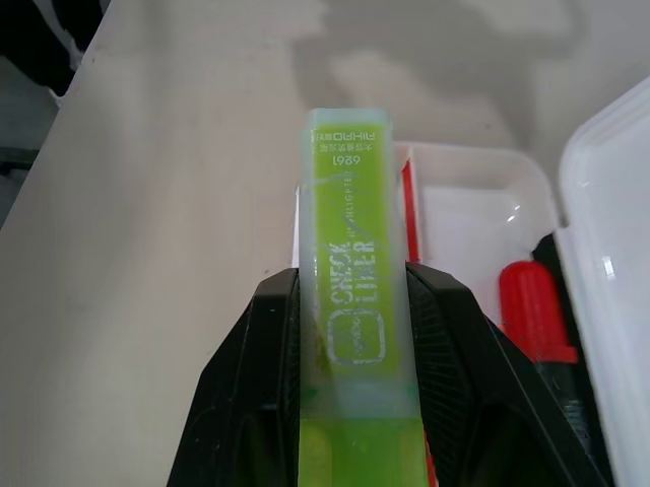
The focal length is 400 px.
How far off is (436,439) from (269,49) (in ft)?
0.614

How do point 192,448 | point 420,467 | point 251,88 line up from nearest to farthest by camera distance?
point 192,448 < point 420,467 < point 251,88

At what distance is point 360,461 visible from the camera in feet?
0.255

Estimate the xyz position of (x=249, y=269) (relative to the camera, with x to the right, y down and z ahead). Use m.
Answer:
(-0.025, 0.009, 0.141)

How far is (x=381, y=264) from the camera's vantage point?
9.0cm

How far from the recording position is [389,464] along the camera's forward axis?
7.7 centimetres

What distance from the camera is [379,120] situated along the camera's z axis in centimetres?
10.5

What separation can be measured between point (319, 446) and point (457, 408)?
3.1 centimetres

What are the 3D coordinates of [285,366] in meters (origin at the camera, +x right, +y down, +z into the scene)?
(-0.005, 0.019, 0.063)

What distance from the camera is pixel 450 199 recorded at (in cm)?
17.0

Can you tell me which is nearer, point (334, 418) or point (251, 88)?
point (334, 418)

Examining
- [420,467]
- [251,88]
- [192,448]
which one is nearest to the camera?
[192,448]

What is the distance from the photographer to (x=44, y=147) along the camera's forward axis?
16.1 centimetres

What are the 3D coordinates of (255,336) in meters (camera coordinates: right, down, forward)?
(-0.011, 0.016, 0.068)

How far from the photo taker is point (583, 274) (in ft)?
0.460

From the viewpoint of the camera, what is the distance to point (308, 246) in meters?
0.093

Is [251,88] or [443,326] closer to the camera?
[443,326]

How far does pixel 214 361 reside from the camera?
6.5 cm

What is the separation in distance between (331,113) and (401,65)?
11.5 cm

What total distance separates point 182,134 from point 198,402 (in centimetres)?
13.3

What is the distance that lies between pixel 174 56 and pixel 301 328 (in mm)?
161

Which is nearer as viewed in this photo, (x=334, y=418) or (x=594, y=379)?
(x=334, y=418)
